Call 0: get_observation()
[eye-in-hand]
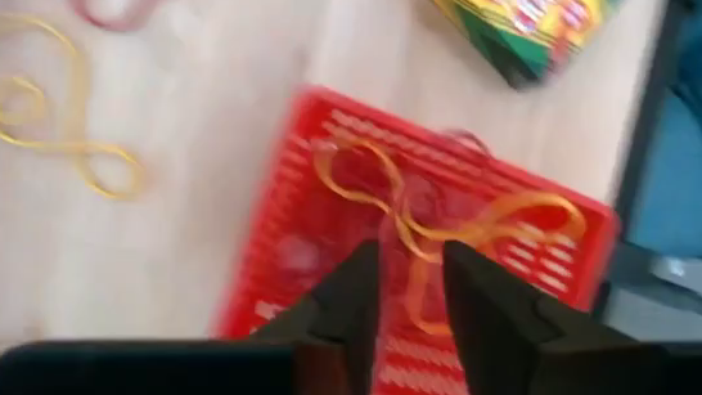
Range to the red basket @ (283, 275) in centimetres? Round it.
21 cm

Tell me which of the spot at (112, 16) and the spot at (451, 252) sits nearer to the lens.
the spot at (451, 252)

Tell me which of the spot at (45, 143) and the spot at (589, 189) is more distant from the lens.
the spot at (589, 189)

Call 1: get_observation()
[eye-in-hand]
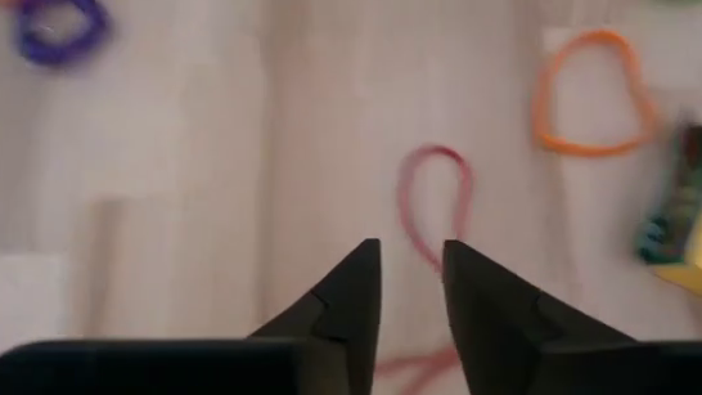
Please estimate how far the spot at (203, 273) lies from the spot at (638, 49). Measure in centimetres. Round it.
23 cm

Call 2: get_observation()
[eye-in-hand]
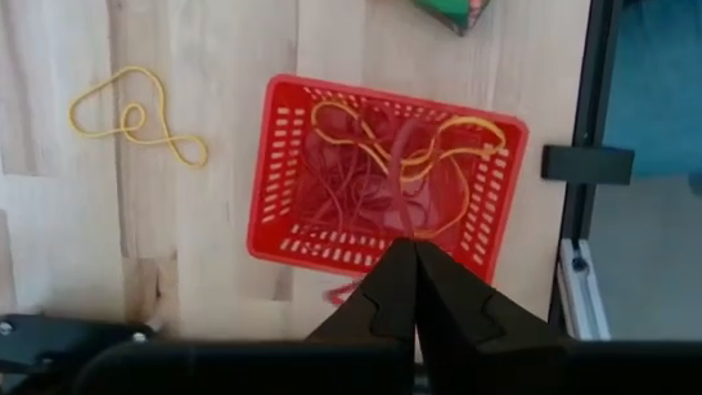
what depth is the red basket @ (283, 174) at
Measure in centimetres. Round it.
28 cm

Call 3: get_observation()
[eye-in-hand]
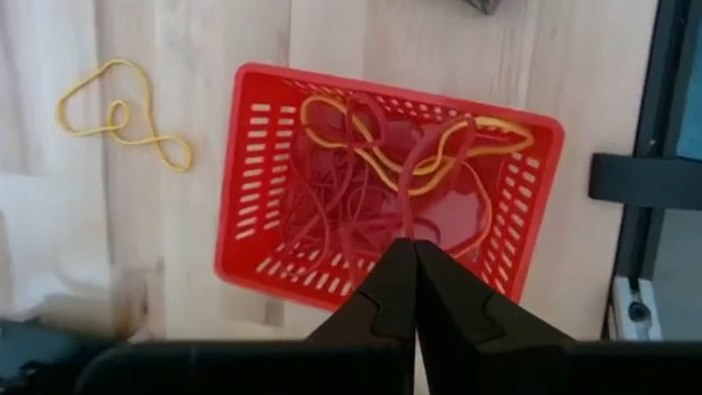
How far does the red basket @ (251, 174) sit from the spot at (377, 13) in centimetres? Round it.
11 cm

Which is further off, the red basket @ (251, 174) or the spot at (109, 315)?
the spot at (109, 315)

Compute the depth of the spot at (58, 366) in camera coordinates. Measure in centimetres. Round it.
31 cm

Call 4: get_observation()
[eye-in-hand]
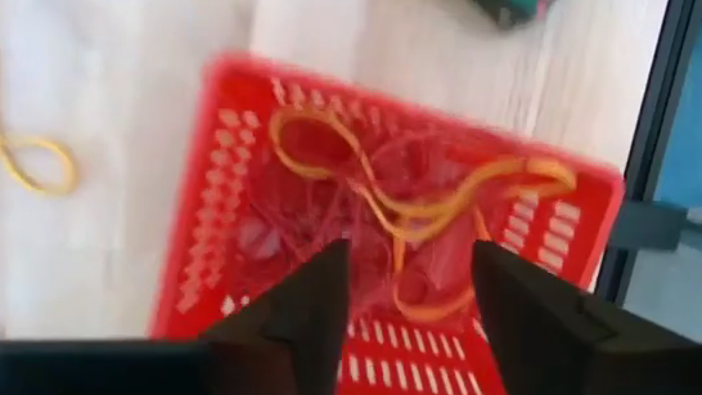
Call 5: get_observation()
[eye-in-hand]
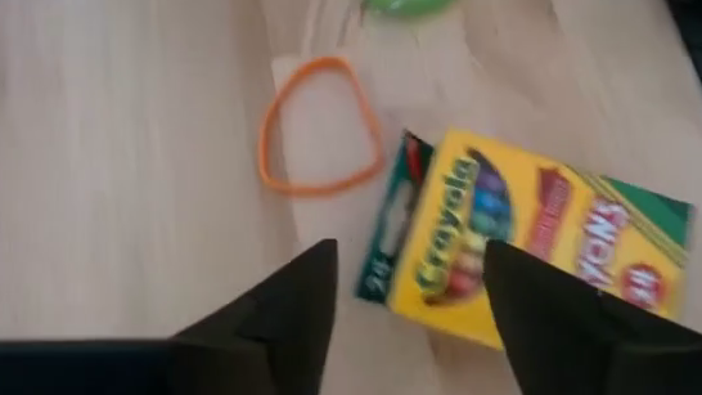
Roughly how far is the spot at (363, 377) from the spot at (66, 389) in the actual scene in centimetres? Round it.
14 cm

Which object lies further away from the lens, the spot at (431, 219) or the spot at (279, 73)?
the spot at (279, 73)

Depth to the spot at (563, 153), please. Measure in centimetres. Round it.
18 cm

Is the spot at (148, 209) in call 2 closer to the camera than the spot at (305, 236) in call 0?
no

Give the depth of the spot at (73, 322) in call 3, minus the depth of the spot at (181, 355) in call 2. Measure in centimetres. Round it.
30 cm

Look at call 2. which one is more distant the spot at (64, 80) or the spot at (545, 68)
the spot at (64, 80)

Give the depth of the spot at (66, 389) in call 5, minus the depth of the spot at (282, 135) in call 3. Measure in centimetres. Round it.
-20 cm

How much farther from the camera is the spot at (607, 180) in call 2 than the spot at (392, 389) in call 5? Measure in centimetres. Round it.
11 cm

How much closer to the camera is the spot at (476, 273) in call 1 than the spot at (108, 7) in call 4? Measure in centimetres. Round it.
9 cm

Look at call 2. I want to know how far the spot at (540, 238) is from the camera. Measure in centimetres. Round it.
30 cm

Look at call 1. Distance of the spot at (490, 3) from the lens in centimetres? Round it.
20 cm

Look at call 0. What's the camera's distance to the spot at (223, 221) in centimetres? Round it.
21 cm

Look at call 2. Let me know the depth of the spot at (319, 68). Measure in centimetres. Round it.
29 cm

